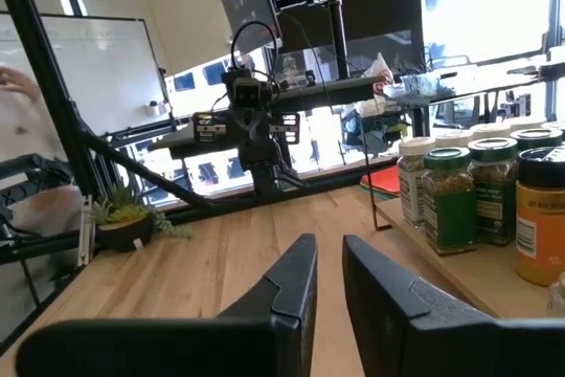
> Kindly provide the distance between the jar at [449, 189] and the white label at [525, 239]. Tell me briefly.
approx 3in
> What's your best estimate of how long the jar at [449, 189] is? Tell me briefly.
5in.
